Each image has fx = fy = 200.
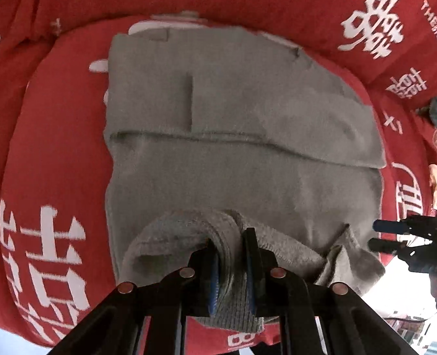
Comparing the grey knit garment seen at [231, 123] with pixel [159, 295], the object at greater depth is the grey knit garment seen at [231, 123].
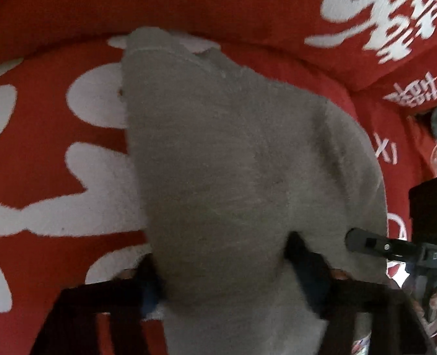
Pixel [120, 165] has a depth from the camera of 132 millimeters.
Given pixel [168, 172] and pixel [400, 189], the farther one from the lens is pixel [400, 189].
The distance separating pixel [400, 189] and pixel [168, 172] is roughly 525 millimeters.
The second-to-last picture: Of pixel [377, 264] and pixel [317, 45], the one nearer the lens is pixel [377, 264].
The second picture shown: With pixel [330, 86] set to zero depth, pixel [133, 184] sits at -120 millimeters.
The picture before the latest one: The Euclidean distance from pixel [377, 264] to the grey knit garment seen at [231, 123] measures 281 millimeters.
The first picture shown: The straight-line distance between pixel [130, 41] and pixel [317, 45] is 360 millimeters.
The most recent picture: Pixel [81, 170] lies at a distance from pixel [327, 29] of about 235 millimeters.
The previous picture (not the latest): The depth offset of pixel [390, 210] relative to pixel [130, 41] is 107 millimeters.
